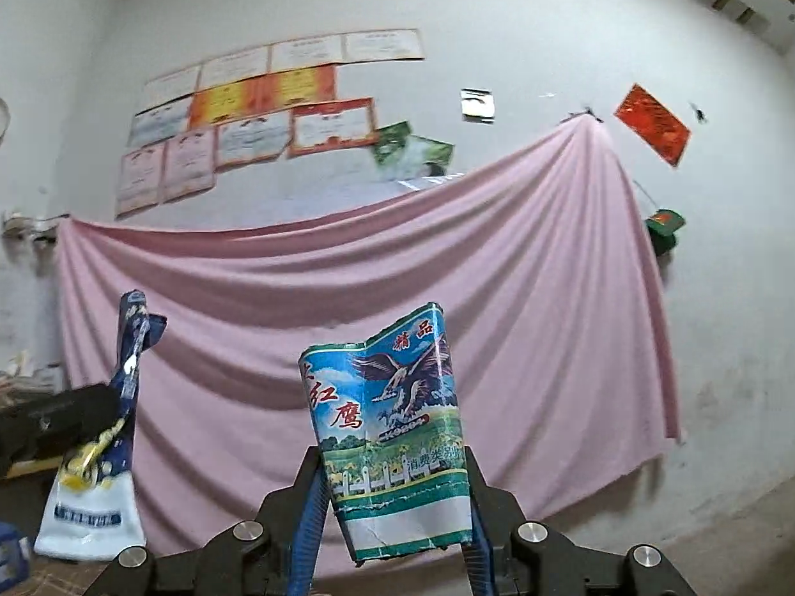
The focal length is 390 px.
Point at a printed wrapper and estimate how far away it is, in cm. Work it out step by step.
Location: (379, 397)
Edges: (320, 447), (460, 421)
Apparent size = sqrt((460 - 320)^2 + (447 - 421)^2) = 142 px
Real size ≈ 3.7 cm
Depth = focal length * real size / apparent size = 390 * 3.7 / 142 = 10.2 cm
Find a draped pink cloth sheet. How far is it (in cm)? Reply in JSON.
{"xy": [532, 250], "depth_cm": 100.4}
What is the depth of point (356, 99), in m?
1.09
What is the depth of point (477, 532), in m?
0.08
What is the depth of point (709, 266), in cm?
103.0
